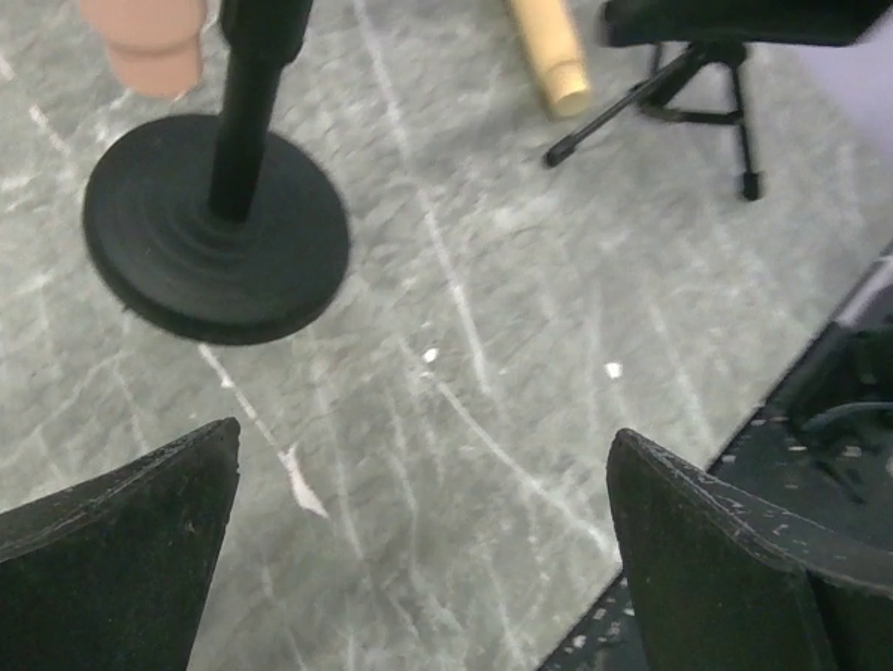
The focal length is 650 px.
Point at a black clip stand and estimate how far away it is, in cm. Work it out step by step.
Position in the image: (214, 208)
Edge pixels: (85, 197), (313, 159)
Size in the image = √((313 - 85)² + (197 - 159)²) = 231 px
Real size ≈ 9.9 cm
Distance from the camera = focal length · real size / size in the image = 650 · 9.9 / 231 = 27.9 cm
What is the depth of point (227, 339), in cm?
26.3
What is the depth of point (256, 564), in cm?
23.8
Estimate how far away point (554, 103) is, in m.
0.40
